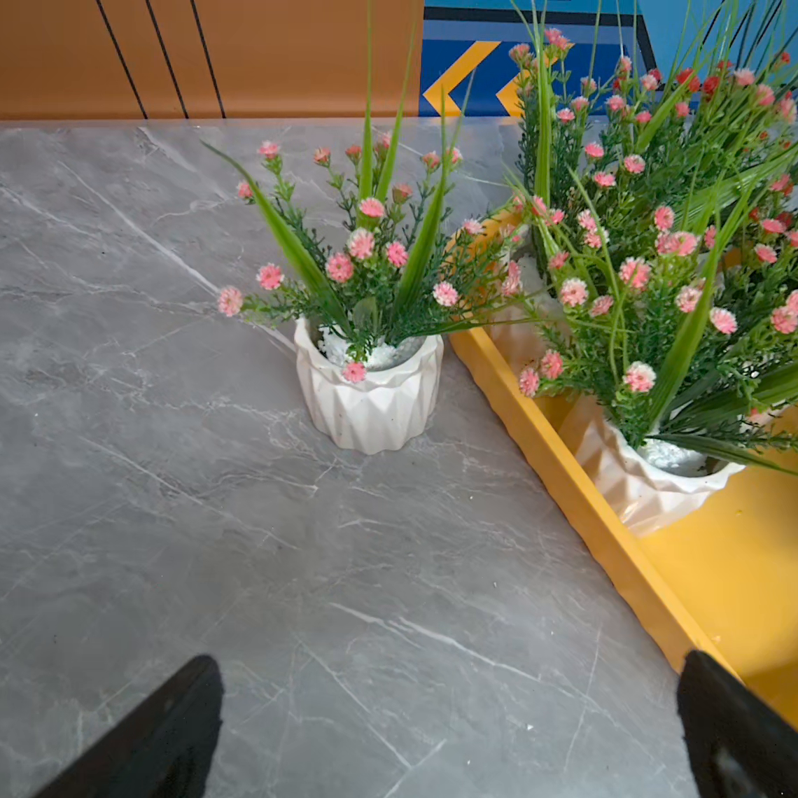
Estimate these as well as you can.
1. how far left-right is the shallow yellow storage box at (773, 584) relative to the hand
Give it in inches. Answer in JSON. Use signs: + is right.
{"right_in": 8}
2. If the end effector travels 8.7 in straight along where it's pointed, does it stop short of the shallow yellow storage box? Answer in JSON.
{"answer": false}
